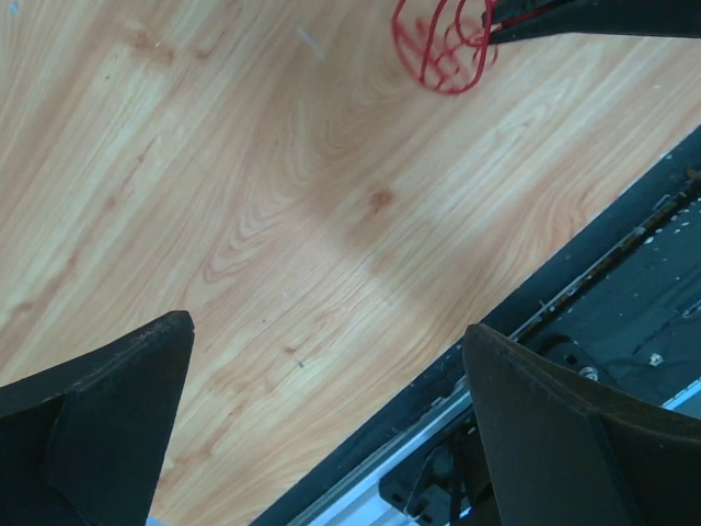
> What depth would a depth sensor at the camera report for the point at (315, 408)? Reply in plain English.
Around 372 mm.
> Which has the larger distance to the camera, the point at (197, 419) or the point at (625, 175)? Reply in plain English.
My answer is the point at (197, 419).
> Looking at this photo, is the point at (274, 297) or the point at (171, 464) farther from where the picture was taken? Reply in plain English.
The point at (171, 464) sits farther back.
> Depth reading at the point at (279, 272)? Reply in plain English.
The depth is 330 mm.
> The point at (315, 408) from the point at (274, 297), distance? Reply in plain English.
Best guess: 100 mm.
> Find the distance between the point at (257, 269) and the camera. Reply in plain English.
329 mm, roughly.
